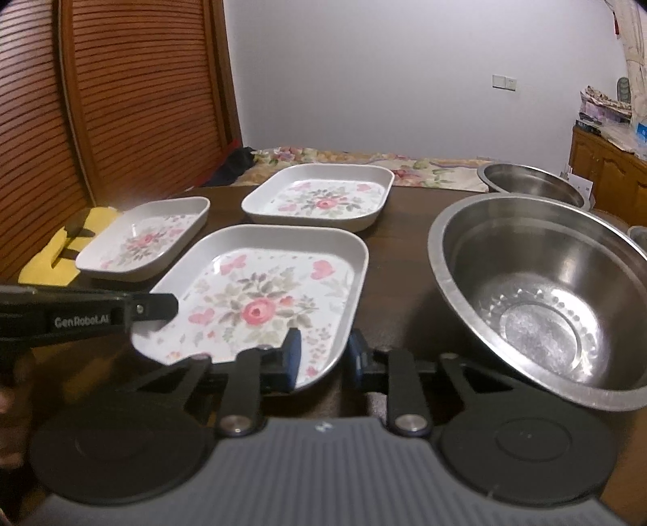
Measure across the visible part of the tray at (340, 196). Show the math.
Actual size: about 14.5 cm
Edges: (250, 193), (385, 199)
Size in pixels = sqrt((385 - 250)^2 + (199 - 193)^2) = 135 px
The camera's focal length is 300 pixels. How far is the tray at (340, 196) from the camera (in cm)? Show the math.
Distance = focal length * actual size / size in pixels = 300 * 14.5 / 135 = 32.2 cm
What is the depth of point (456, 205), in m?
0.174
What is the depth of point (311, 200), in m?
0.328
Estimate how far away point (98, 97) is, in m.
0.562
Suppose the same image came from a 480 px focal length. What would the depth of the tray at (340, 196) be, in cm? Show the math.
Distance = focal length * actual size / size in pixels = 480 * 14.5 / 135 = 51.6 cm
